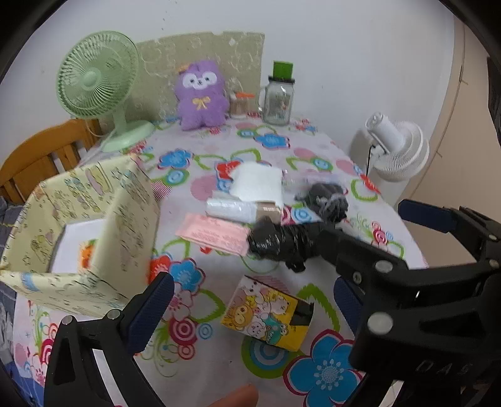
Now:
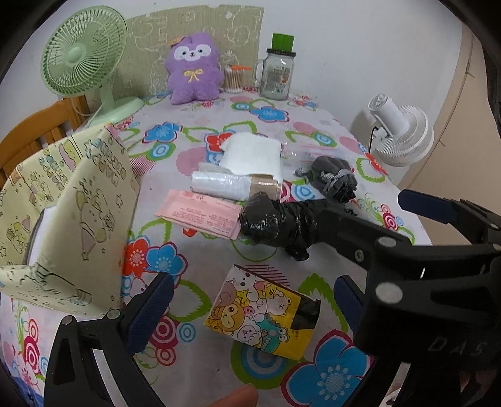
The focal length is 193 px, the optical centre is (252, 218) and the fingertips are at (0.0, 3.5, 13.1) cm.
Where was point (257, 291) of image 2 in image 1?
[262, 296]
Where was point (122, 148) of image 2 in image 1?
[147, 177]
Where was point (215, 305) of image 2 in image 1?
[229, 307]
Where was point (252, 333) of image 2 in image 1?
[259, 328]
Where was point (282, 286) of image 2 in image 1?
[283, 292]
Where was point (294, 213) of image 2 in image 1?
[293, 234]
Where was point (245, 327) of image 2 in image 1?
[254, 323]
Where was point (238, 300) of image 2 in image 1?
[248, 302]
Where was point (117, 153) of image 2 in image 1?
[143, 182]
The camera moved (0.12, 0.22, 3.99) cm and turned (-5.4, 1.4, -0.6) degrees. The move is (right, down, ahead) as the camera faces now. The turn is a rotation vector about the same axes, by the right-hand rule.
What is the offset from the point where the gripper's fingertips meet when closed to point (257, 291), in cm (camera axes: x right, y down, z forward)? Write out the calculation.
Same point in image 1: (262, 296)
Lens distortion: too large to triangulate
Depth by eye ≈ 13.2 cm
Right of the camera ≈ 0.3 cm
Down from the camera ≈ 5.2 cm
Offset = (right, down, depth) − fingertips = (0.3, 5.2, 13.2) − (0.0, 3.5, 13.1) = (0.3, 1.7, 0.1) cm
Between the fingers? maybe
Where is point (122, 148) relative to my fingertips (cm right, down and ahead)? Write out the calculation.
Same point in image 1: (147, 177)
Lens distortion: too large to triangulate
Depth by eye ≈ 15.5 cm
Right of the camera ≈ -13.3 cm
Down from the camera ≈ -7.2 cm
Offset = (right, down, depth) − fingertips = (-13.3, -7.2, 15.5) − (0.0, 3.5, 13.1) = (-13.3, -10.7, 2.4) cm
Between the fingers? no
